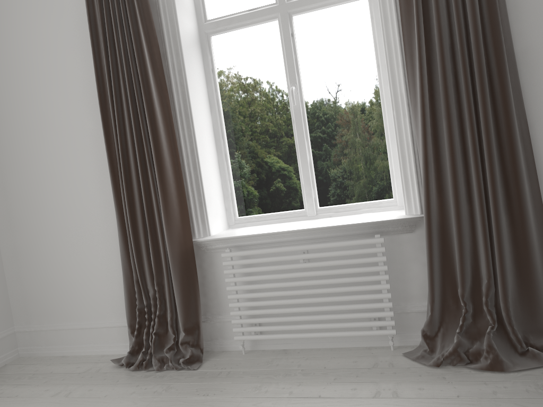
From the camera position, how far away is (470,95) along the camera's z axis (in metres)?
2.12

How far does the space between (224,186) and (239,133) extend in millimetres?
357

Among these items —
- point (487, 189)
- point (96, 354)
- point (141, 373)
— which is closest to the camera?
point (487, 189)

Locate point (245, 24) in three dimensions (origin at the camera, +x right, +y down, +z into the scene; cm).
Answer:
(-16, -110, 290)

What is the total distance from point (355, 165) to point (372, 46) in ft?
2.27

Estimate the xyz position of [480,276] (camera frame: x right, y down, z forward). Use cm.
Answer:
(99, 35, 223)

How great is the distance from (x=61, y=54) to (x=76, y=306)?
159cm

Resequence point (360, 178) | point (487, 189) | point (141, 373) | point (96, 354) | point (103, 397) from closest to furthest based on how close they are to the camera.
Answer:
1. point (487, 189)
2. point (103, 397)
3. point (141, 373)
4. point (360, 178)
5. point (96, 354)

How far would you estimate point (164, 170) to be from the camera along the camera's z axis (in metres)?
2.63

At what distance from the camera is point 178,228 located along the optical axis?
2630 millimetres

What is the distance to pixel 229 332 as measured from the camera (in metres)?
2.76

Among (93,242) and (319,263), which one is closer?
(319,263)

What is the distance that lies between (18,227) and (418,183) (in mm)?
2550

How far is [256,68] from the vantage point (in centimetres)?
293

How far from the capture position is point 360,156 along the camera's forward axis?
2.80m

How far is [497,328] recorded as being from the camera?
7.17ft

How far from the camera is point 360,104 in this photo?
277 centimetres

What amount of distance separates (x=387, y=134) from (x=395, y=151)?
11cm

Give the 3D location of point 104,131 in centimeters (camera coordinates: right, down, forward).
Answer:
(-97, -42, 272)

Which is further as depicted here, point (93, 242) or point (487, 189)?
point (93, 242)

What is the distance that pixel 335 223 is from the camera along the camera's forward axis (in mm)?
2517

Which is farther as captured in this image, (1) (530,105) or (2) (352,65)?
(2) (352,65)

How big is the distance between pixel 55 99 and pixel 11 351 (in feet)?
5.59
